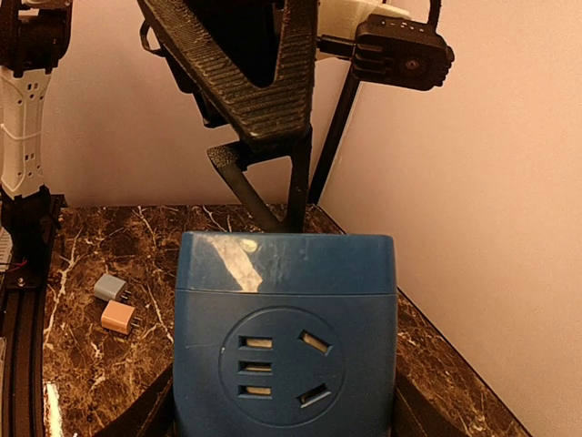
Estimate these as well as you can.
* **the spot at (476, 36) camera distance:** 49.3 centimeters
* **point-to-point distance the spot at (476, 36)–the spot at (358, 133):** 41.5 centimeters
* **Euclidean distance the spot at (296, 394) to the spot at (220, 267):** 3.7 centimeters
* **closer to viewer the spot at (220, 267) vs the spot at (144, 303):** the spot at (220, 267)
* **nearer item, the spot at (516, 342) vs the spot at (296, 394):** the spot at (296, 394)
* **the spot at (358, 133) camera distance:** 82.8 centimeters
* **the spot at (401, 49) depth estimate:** 13.7 centimeters
